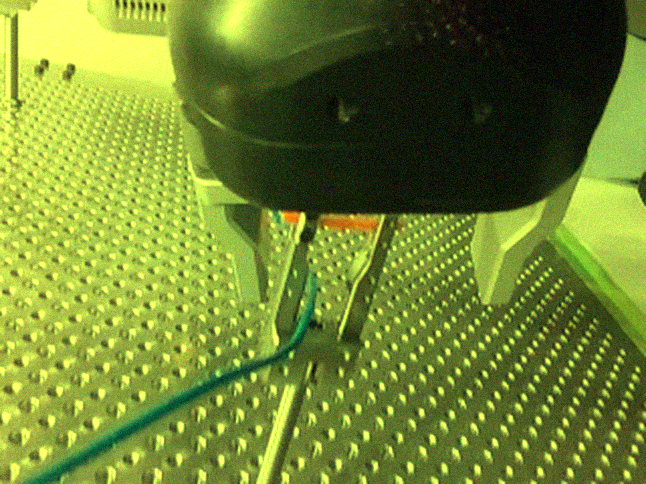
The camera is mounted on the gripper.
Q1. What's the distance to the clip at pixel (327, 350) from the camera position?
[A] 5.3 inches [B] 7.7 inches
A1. B

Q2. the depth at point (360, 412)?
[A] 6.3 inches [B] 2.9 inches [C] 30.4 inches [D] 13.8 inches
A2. D

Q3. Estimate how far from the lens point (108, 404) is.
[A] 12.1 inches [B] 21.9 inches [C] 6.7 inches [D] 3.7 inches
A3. A

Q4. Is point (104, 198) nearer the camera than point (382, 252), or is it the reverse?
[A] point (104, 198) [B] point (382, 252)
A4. B

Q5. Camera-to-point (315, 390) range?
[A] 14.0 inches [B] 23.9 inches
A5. A

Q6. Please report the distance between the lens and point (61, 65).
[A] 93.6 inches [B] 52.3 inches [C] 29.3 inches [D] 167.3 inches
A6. C

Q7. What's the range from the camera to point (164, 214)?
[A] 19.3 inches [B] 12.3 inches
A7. A

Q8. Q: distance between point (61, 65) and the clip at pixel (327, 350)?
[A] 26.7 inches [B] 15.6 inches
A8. A

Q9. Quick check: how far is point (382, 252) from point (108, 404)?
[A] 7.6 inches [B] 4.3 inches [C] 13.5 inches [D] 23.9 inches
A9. A

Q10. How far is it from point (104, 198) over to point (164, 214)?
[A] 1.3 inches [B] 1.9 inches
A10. B

